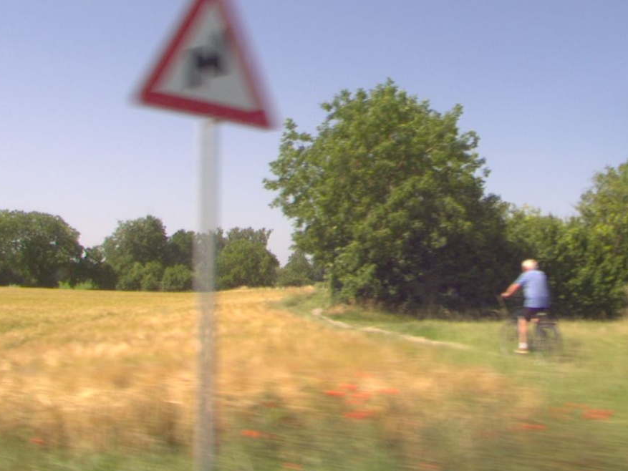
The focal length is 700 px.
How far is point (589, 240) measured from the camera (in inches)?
1417

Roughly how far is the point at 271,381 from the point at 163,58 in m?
2.55

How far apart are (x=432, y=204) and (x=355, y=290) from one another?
5.01m

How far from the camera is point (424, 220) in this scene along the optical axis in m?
32.5

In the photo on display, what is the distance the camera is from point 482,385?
17.2 ft

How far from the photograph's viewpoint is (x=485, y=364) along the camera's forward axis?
635 centimetres

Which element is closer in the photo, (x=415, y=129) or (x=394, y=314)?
(x=394, y=314)

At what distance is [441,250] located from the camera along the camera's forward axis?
111ft

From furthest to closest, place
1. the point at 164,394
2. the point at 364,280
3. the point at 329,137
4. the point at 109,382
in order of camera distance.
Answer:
the point at 329,137, the point at 364,280, the point at 109,382, the point at 164,394

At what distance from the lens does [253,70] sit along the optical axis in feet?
12.0

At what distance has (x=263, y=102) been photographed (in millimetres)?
3704

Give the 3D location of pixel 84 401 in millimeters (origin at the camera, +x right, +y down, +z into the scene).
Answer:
(-1889, 1327, 5992)

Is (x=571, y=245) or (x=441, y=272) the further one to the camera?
(x=571, y=245)

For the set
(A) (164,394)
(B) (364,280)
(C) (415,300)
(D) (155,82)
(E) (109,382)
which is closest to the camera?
(D) (155,82)

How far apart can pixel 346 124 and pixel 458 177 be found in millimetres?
6932

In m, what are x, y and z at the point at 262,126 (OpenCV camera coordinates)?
(-0.26, -0.54, 3.71)

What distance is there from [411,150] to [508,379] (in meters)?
25.6

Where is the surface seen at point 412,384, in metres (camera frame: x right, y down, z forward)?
(0.74, 1.07, 5.20)

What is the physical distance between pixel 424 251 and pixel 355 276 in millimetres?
3398

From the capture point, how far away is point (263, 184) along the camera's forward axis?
34.9 meters

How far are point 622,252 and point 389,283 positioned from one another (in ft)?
48.3

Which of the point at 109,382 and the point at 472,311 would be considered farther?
the point at 472,311

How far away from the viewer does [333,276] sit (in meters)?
31.8
